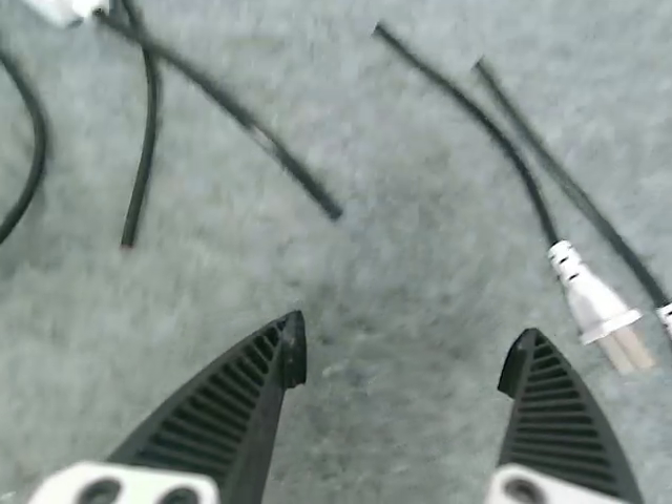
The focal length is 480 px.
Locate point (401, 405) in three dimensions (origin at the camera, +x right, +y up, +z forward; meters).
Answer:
(0.024, -0.054, 0.163)

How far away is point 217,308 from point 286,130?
0.076 meters

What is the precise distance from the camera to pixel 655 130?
0.221 m

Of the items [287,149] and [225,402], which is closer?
[225,402]

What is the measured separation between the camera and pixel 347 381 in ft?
0.535

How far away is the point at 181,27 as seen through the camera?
0.200 metres

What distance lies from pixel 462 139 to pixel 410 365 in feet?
0.324

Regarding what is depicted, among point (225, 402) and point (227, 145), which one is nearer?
point (225, 402)

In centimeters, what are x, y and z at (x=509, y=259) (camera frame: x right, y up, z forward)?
(7.0, -0.4, 18.8)

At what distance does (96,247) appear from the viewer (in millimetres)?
165

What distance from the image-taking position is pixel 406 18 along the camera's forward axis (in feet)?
0.724

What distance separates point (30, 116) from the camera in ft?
0.579

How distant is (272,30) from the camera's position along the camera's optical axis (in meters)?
0.207

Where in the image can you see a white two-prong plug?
(592, 305)

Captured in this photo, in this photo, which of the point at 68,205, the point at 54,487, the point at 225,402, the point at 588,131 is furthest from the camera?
the point at 588,131

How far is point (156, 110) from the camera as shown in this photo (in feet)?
0.610

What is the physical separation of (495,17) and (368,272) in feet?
0.477

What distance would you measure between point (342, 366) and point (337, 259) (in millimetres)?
39
